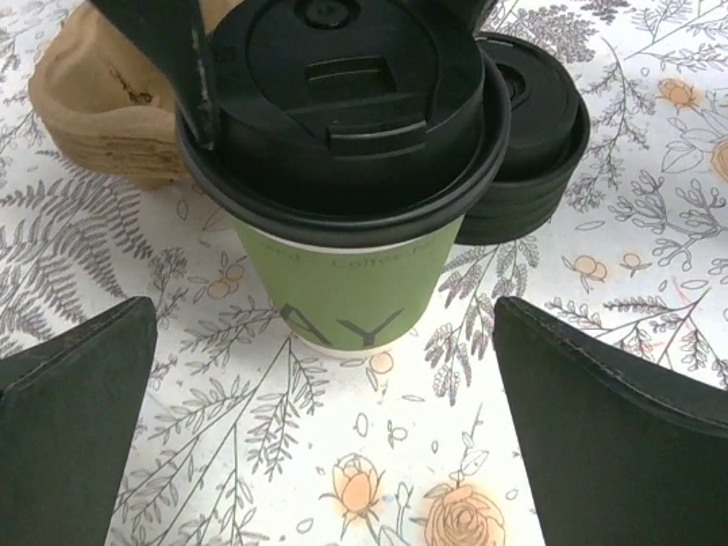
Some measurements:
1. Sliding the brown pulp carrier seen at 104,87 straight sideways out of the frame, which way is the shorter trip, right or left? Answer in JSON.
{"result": "left"}
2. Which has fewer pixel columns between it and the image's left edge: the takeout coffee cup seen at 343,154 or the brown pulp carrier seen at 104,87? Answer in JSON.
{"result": "the brown pulp carrier"}
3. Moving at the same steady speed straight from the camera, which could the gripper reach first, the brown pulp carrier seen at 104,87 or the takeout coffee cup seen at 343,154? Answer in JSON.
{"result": "the takeout coffee cup"}
